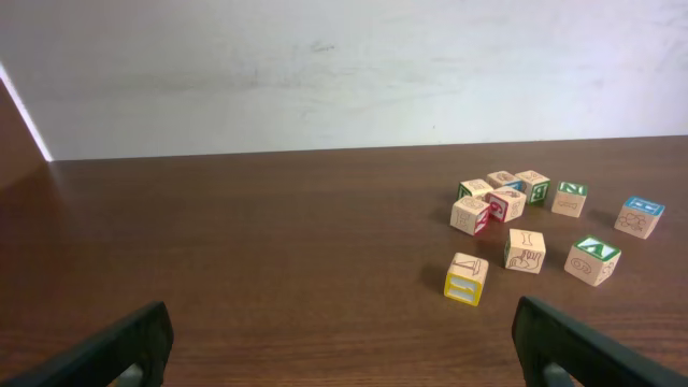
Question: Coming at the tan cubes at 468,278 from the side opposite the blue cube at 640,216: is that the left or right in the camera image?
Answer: left

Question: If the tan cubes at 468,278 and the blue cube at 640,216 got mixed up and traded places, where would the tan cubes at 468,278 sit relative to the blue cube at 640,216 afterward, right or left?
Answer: right

